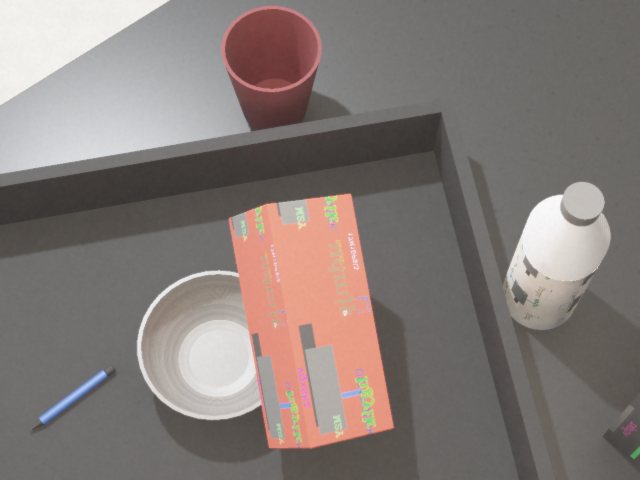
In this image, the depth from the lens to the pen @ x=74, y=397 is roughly 103.4 cm.
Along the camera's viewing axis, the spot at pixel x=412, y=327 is 106.7 cm out.
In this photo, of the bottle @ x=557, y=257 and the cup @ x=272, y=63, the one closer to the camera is the bottle.
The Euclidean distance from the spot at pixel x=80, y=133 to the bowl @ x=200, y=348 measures 24.0 cm.
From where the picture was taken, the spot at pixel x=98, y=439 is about 102.7 cm away.
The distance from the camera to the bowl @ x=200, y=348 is 105.4 cm.
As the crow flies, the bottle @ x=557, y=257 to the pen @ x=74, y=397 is 41.0 cm.
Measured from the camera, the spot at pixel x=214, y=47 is 118.0 cm away.
